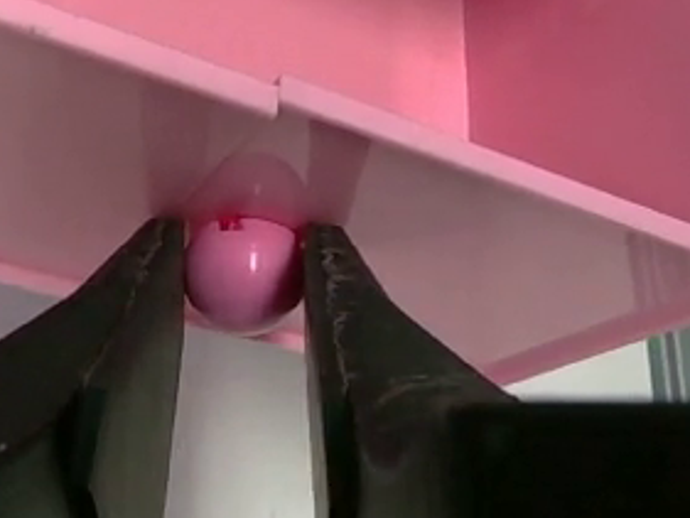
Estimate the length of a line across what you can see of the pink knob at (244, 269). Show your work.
Real span ~ 1.7 cm
Edges: (244, 217), (244, 335)
Span in pixels = 335 - 217 = 118 px
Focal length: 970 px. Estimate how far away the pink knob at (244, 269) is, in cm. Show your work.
Distance = focal length * real span / span in pixels = 970 * 1.7 / 118 = 14.0 cm
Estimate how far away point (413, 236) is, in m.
0.147
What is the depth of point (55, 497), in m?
0.073
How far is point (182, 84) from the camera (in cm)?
11.3
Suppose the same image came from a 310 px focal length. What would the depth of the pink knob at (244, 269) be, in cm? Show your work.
Distance = focal length * real span / span in pixels = 310 * 1.7 / 118 = 4.5 cm
